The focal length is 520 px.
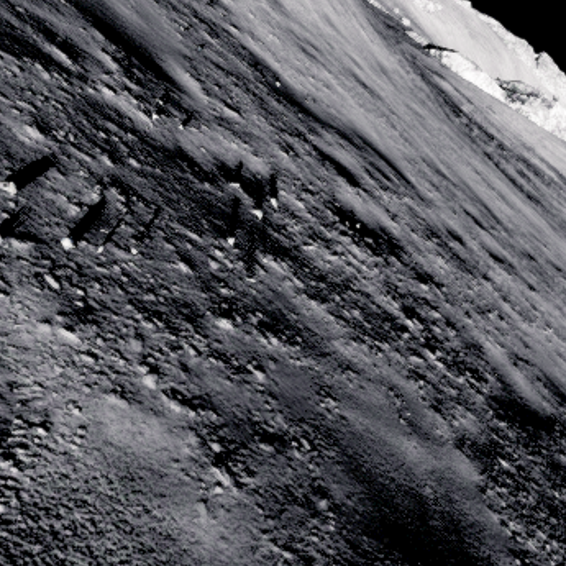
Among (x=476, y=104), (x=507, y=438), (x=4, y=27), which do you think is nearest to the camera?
(x=4, y=27)

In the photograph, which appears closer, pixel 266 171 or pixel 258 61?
pixel 266 171

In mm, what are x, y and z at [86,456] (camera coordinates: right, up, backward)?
(-531, -475, -1522)

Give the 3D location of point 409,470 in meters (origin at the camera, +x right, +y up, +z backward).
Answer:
(0.63, -0.92, -2.57)

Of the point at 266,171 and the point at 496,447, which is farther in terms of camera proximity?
the point at 266,171

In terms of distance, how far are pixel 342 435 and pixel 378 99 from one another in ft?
27.7

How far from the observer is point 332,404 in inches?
99.6

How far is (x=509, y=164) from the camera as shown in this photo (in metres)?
18.2

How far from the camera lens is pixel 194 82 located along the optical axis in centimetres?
435

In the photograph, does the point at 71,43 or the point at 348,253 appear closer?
the point at 71,43

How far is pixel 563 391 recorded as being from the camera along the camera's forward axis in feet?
18.3

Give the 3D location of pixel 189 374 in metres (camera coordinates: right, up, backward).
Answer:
(-0.34, -0.34, -2.03)

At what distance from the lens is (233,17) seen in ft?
22.4

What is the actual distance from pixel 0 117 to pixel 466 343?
3.82 meters

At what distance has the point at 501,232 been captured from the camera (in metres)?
9.60

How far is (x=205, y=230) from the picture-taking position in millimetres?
2932

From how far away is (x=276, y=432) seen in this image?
2.12 m

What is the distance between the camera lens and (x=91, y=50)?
3.55 meters

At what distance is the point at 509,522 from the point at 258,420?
1759 mm

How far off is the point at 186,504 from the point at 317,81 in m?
6.88

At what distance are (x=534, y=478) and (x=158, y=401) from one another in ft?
9.67

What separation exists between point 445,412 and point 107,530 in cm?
246

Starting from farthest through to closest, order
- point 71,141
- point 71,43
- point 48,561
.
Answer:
point 71,43
point 71,141
point 48,561
